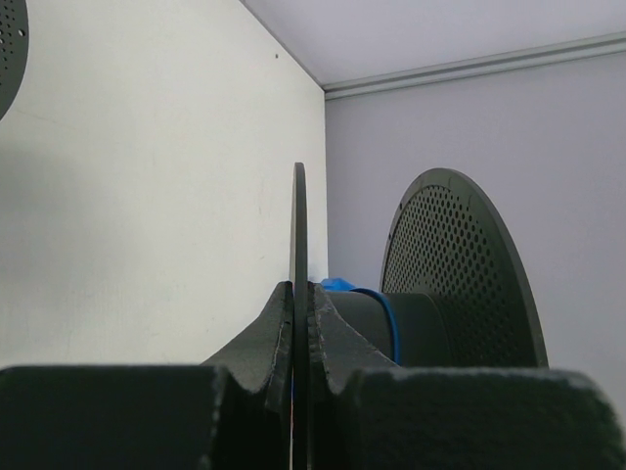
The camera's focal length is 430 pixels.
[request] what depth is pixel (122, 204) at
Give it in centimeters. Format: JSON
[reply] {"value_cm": 38.1}
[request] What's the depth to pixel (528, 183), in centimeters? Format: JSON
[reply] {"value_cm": 80.4}
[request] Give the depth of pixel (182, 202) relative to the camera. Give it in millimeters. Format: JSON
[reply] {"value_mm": 459}
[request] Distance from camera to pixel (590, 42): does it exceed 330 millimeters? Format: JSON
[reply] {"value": true}
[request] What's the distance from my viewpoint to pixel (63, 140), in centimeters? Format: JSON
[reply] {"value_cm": 32.6}
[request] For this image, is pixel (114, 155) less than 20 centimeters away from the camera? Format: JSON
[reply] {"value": false}
